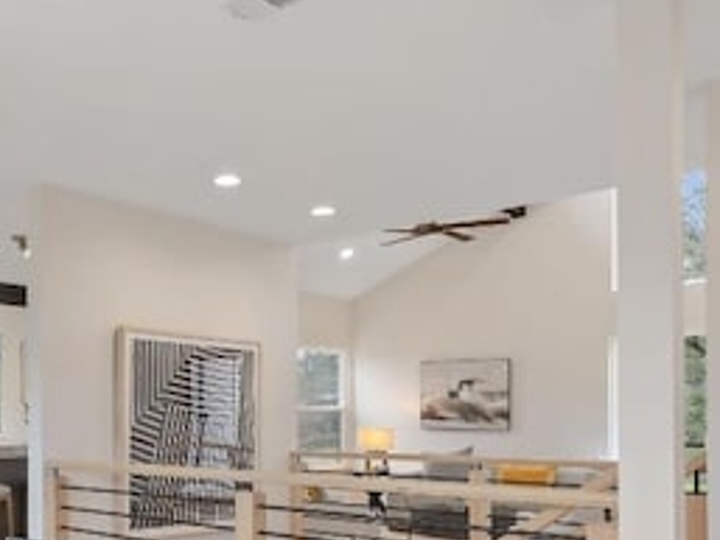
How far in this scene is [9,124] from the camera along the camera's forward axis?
3.44 m

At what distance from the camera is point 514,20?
2.97 meters

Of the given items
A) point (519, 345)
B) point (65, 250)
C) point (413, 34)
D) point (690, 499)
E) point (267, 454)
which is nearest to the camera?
point (413, 34)

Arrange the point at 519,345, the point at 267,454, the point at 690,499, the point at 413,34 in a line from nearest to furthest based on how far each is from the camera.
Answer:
the point at 413,34
the point at 690,499
the point at 267,454
the point at 519,345

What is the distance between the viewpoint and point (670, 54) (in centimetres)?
267

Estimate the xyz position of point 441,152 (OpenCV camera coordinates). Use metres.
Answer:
(0.34, -0.52, 4.36)

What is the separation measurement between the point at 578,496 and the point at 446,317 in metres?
7.55

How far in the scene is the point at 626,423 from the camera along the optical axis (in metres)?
2.57

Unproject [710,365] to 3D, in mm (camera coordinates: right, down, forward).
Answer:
(1235, 378, 3553)

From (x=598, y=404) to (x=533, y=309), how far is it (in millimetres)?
1187

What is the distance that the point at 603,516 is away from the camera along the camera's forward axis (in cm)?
280

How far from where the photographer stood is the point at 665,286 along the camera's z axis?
256 centimetres

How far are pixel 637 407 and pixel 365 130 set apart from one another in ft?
6.01

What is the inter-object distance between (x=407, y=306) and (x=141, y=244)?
565cm

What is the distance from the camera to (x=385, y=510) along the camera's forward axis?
681 cm

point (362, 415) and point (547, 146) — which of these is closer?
point (547, 146)

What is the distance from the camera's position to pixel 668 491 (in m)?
2.49

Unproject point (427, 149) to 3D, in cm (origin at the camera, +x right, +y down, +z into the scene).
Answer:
(27, -53, 430)

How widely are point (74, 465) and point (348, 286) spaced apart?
641 cm

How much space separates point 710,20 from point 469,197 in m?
2.17

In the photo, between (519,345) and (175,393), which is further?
(519,345)

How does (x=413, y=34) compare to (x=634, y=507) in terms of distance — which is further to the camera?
(x=413, y=34)

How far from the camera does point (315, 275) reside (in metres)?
9.57
